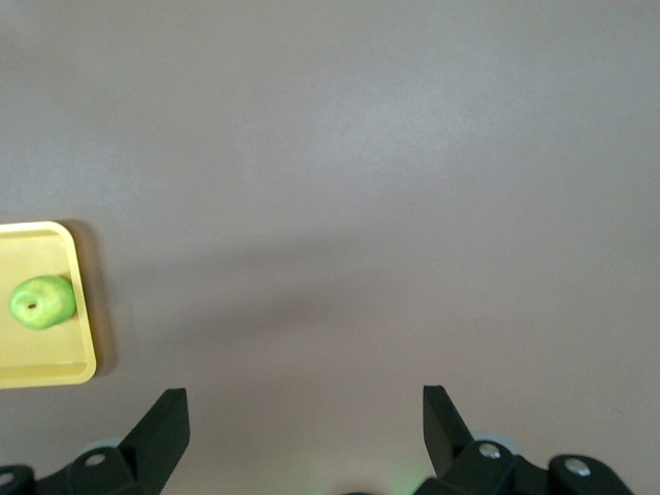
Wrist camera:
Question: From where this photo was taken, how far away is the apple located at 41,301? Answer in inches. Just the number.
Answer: 23.3

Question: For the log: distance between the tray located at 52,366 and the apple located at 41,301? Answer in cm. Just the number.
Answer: 14.1

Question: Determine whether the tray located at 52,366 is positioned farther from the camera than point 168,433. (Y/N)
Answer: Y

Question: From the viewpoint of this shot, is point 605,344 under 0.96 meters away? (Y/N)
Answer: Y

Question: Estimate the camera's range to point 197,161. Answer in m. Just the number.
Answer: 0.603

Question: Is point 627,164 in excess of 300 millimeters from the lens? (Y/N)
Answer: Y

